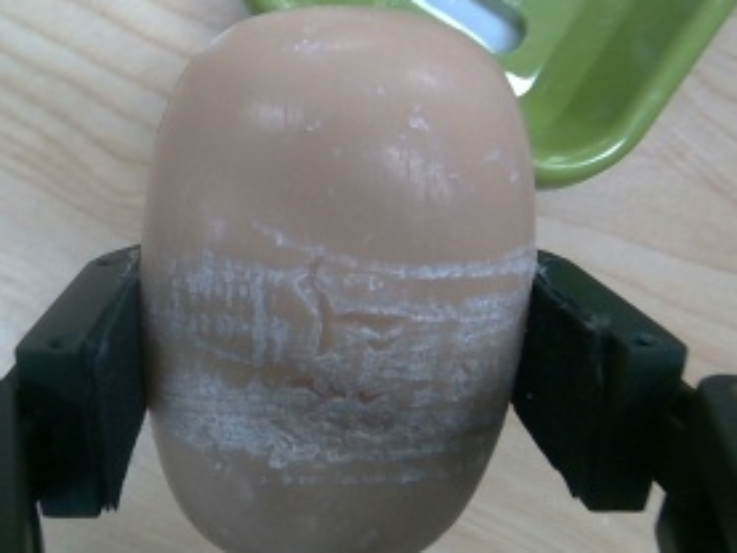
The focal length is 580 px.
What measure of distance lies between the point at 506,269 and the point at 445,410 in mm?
20

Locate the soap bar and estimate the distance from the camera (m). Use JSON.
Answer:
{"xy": [336, 280], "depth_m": 0.068}

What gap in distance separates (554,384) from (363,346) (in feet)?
0.097

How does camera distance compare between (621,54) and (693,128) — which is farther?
(693,128)

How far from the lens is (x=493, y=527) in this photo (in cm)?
19.1

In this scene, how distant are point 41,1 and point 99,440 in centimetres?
11.9

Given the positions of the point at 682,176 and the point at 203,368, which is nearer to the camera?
the point at 203,368

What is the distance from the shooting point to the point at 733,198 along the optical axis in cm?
17.3

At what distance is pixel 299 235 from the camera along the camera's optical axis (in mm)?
66

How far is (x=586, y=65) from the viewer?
144 millimetres

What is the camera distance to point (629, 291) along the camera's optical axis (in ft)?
0.578

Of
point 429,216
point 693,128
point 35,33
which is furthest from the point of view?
point 693,128

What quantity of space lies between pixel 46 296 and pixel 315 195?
11.9 cm

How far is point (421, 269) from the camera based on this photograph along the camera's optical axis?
7.0 cm

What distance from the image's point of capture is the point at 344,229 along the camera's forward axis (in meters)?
0.067

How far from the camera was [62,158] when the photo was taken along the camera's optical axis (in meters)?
0.141

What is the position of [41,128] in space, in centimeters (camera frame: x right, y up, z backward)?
(-8.4, 3.8, -13.9)

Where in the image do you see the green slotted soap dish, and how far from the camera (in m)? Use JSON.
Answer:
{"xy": [538, 41], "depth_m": 0.146}

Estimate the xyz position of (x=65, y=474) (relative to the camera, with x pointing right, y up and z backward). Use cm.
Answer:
(-3.6, -2.4, -6.5)
